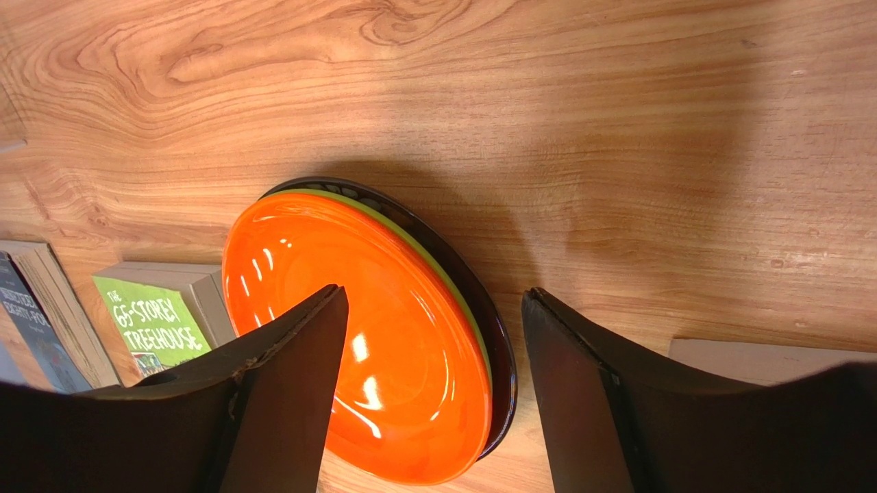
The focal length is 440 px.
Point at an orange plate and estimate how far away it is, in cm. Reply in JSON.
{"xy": [409, 425], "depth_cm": 20.9}
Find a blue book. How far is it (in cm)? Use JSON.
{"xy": [53, 351], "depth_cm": 44.1}
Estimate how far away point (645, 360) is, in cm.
8.3
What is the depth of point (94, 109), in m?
0.271
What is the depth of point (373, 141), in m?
0.184
